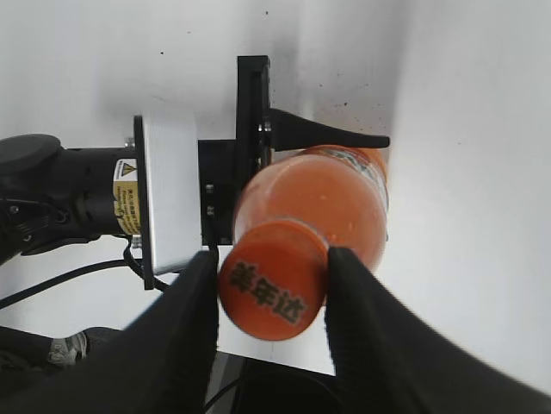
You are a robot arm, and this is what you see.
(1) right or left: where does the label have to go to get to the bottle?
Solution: right
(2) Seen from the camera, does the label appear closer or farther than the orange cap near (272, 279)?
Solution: farther
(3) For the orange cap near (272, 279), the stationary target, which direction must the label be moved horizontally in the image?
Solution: right
